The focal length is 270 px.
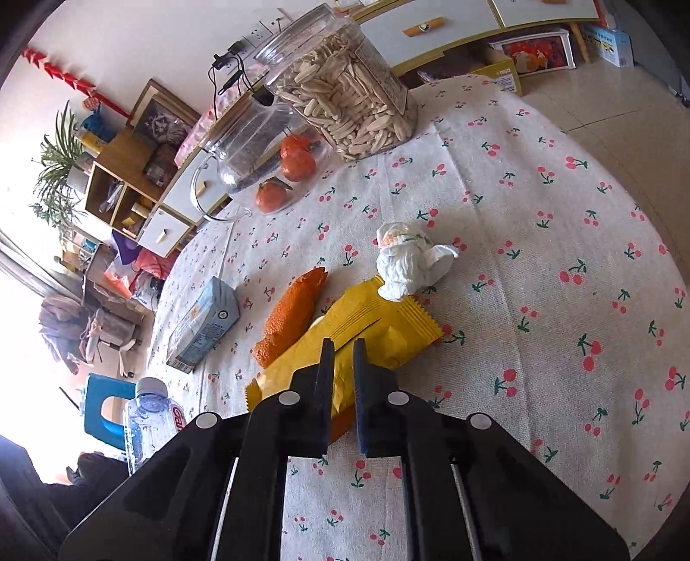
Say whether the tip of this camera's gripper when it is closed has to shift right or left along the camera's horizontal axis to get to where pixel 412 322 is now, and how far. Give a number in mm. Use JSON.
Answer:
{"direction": "right", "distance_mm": 32}

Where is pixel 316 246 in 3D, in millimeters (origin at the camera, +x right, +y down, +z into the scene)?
(-25, -31, 230)

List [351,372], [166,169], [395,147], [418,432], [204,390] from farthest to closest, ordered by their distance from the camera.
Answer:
[166,169]
[204,390]
[395,147]
[351,372]
[418,432]

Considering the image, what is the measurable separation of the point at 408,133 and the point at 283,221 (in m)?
0.16

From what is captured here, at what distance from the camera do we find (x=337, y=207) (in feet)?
0.77

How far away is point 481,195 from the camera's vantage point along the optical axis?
0.15 metres

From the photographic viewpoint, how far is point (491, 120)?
171 mm

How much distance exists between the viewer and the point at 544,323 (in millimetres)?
102

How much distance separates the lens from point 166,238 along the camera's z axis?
1.11 metres

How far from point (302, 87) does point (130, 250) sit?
1.61 meters

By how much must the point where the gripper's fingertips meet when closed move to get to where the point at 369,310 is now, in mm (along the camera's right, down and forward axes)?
(11, -22, 8)

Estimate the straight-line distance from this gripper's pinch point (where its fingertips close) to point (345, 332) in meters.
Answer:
0.01

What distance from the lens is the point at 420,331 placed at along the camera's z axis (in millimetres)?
124

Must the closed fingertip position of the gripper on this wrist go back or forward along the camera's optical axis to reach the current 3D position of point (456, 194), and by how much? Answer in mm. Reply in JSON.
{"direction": "forward", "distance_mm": 33}

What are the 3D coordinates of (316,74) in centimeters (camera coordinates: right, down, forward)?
(-2.3, -16.7, 16.6)

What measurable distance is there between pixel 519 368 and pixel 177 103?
1.33 m

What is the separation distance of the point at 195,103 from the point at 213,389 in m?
1.17

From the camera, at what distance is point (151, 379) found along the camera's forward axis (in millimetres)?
167

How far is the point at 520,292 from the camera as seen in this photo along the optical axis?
11.5cm

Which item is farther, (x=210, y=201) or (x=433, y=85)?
(x=210, y=201)

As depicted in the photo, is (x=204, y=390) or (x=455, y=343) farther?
(x=204, y=390)

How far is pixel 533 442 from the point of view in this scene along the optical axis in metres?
0.08

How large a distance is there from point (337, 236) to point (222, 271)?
0.627 ft

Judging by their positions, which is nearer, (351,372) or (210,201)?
(351,372)

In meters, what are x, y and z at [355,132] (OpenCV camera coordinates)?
(0.009, -0.139, 0.222)

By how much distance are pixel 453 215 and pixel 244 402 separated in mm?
223

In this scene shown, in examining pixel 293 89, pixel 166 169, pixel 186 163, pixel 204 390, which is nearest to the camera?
pixel 293 89
